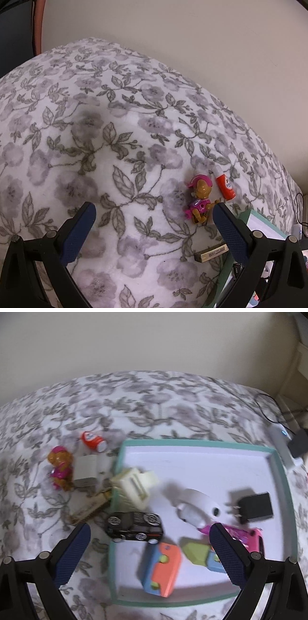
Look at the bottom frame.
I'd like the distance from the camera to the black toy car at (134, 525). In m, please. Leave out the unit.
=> 0.153
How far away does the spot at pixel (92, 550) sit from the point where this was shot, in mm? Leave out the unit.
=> 178
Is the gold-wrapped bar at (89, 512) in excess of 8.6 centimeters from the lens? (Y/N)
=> Y.
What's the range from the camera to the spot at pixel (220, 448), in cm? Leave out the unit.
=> 24.0
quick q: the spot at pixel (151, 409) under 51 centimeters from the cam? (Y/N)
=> Y.
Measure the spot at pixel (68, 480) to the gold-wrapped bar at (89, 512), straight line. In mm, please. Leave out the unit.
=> 76
